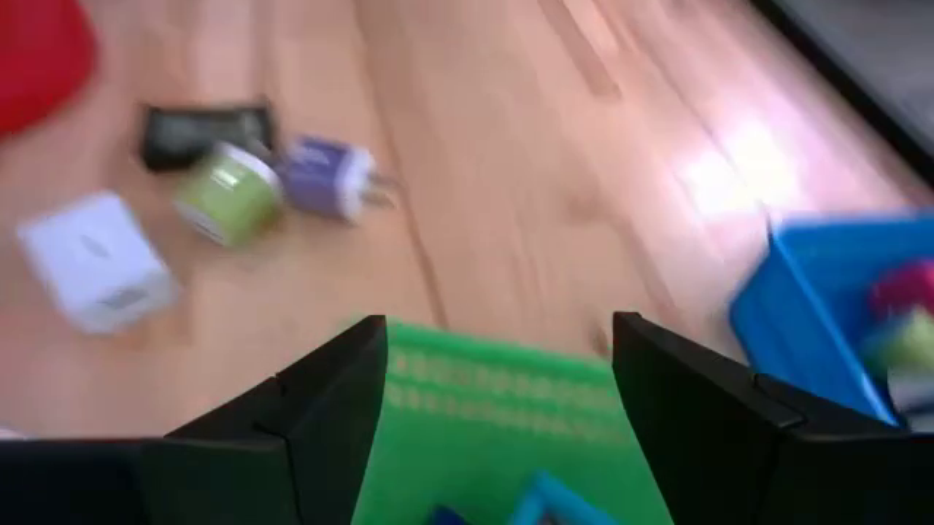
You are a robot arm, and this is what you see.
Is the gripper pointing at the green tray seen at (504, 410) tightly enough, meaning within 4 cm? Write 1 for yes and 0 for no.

0

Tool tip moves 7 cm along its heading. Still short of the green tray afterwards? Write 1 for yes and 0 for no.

0

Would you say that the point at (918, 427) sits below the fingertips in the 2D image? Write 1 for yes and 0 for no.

1

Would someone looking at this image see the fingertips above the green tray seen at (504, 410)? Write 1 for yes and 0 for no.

1

